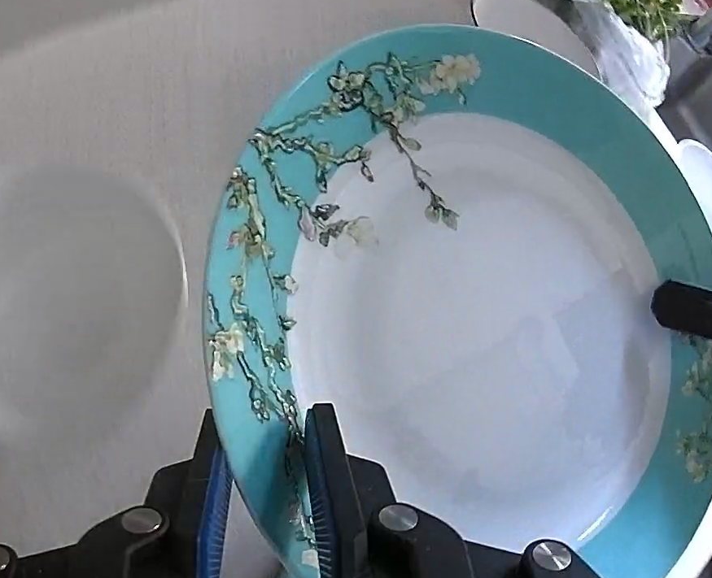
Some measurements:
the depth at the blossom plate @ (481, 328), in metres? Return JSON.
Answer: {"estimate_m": 0.156}
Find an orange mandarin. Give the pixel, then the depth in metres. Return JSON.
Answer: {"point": null, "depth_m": null}
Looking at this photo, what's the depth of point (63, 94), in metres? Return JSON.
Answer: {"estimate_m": 0.184}
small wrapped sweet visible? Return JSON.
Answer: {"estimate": false}
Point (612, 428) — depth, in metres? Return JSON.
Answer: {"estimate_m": 0.166}
